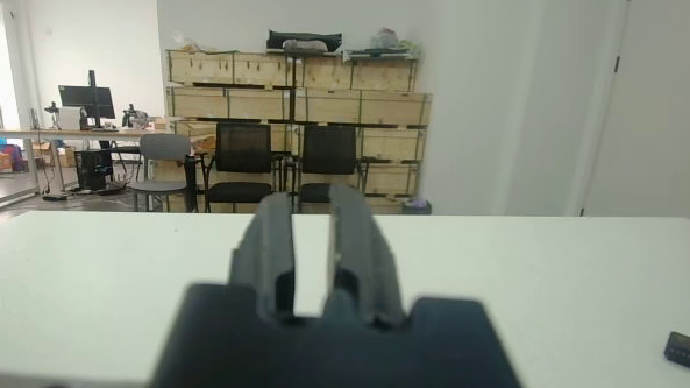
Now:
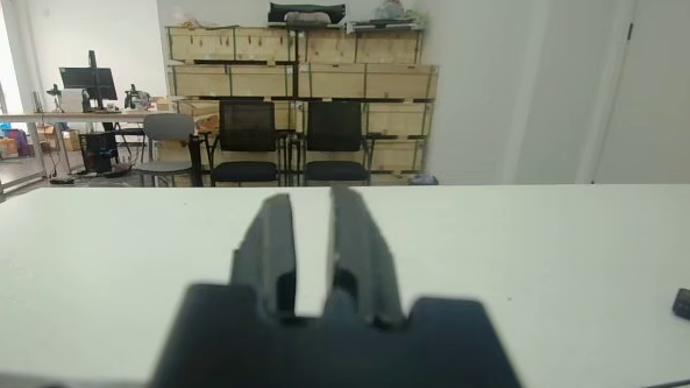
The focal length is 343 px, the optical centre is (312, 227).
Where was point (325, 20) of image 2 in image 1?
[322, 48]
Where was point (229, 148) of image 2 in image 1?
[225, 169]
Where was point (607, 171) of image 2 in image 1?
[597, 199]
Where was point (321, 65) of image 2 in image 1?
[318, 91]
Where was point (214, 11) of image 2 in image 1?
[214, 36]
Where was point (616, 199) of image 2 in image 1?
[606, 233]
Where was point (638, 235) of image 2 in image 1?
[628, 272]
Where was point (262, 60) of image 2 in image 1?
[260, 84]
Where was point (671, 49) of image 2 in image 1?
[658, 82]
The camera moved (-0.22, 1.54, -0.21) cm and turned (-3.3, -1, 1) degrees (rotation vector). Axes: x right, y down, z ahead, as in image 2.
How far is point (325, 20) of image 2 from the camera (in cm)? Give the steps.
In image 1: (322, 48)
Lens distortion: small
Corrected for the turn = (322, 48) rotated by (3.3, 1, -1) degrees = (325, 22)
Disparity in y = 22 − 20 = 2 px, too small to triangulate
Depth ≈ 274.3 cm
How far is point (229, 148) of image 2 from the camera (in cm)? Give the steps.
In image 1: (225, 169)
Lens distortion: small
Corrected for the turn = (225, 169) rotated by (3.3, 1, -1) degrees = (229, 150)
Disparity in y = 150 − 148 = 2 px, too small to triangulate
Depth ≈ 273.4 cm
